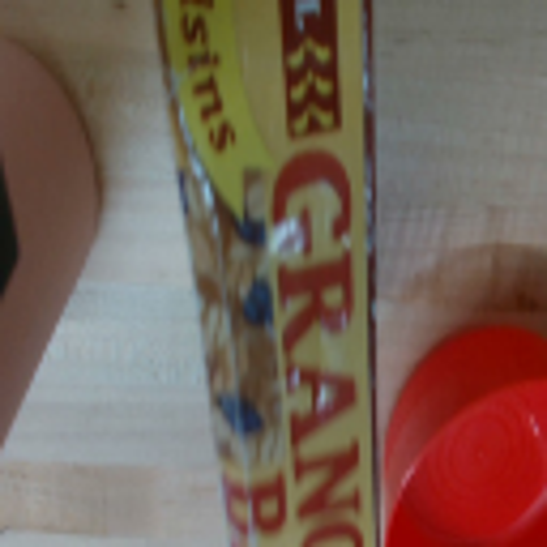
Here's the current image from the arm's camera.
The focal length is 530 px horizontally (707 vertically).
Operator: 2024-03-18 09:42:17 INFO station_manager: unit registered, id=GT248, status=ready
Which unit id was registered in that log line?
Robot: GT248
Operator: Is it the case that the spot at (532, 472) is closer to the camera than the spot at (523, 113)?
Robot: No
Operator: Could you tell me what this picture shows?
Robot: A yellow and red snack wrapper lies on a pale wooden surface, with a shiny red round object on the right and a dull pink rounded shape at the left edge.
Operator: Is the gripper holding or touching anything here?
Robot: No contact between a gripper and any object can be clearly seen.
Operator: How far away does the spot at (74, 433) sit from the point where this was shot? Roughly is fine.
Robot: Approx. 24 centimetres
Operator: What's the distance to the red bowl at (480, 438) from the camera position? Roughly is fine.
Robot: Approx. 24 centimetres
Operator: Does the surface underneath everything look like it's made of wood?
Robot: Yes, it does.
